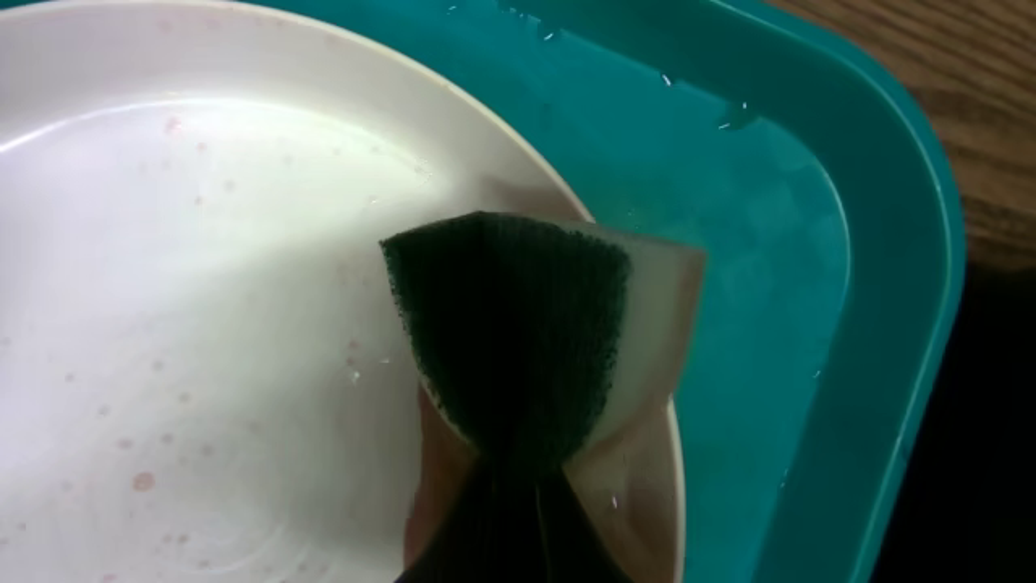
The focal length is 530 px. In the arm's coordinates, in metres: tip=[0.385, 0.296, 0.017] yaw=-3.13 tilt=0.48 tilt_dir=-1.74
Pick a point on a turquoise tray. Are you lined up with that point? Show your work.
Turquoise tray: at (735, 138)
Where the gripper would land: (504, 453)
Offset right in the image ≈ 0.054 m
Offset up in the image ≈ 0.072 m
Image right, in the arm's axes = (cos(yaw), sin(yaw)) = (cos(-3.13), sin(-3.13)) = (-1.000, -0.012)
Image up, in the arm's axes = (-sin(yaw), cos(yaw)) = (0.012, -1.000)
Move = offset right × image right + offset up × image up = 0.054 × (-1.000, -0.012) + 0.072 × (0.012, -1.000) = (-0.053, -0.073) m
Goal = tip + move = (0.385, 0.296) + (-0.053, -0.073) = (0.332, 0.223) m
Distance to move = √((-0.053)² + (-0.073)²) = 0.090 m
Lined up (within 0.02 m)? 0.090 ≥ 0.02, so no
